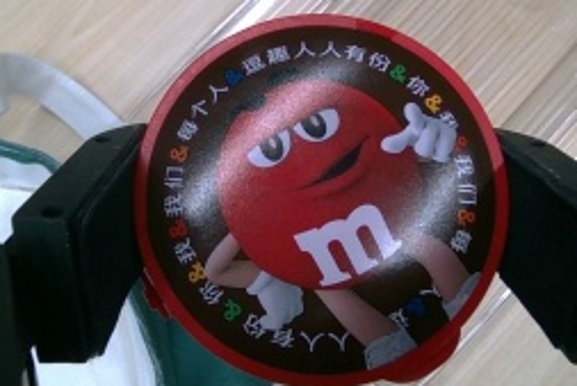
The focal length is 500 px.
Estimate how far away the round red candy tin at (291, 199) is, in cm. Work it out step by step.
True size ≈ 6.5 cm
Edges: (135, 199), (507, 199)
Apparent size = 507 − 135 = 372 px
Distance from the camera = focal length × true size ÷ apparent size = 500 × 6.5 ÷ 372 = 8.7 cm
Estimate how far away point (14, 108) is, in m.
0.287
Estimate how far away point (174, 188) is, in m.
0.087
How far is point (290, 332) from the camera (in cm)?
8.3
